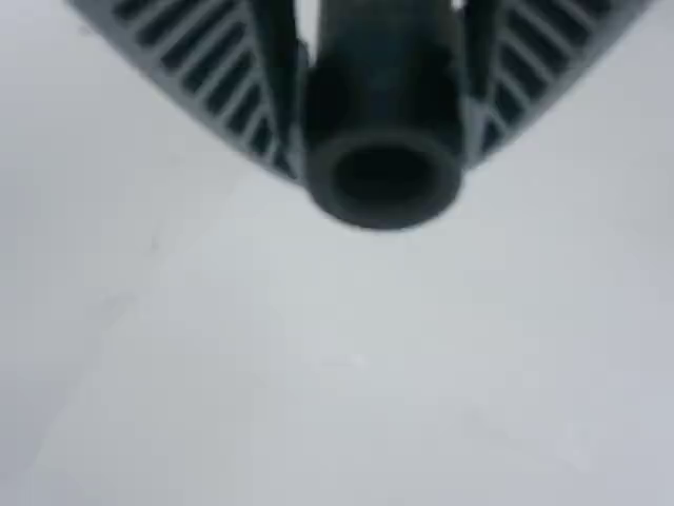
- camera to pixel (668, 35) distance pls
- Around 13.1 centimetres.
